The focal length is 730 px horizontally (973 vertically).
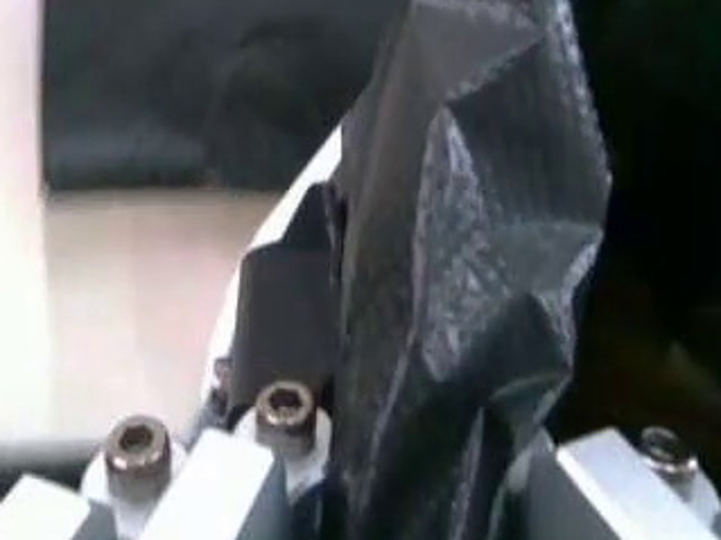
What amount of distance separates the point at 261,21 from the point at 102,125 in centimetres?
8.8

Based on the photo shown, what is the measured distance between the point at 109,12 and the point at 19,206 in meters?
0.104

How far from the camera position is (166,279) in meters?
0.431

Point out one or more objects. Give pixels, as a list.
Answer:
- garbage bag (473, 247)

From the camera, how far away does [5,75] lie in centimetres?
34.7

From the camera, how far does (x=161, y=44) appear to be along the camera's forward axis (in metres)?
0.347

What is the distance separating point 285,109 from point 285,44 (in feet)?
0.084

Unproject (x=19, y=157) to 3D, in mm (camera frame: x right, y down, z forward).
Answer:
(-179, -44, 368)

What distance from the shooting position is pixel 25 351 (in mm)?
415

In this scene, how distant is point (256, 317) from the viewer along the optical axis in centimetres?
11.4

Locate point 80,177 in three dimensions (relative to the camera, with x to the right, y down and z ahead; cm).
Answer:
(-13.8, -3.4, 34.7)

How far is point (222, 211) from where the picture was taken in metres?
0.399

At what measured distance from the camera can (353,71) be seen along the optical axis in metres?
0.391

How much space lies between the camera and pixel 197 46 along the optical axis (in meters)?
0.355

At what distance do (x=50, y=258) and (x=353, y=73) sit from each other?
0.611 ft
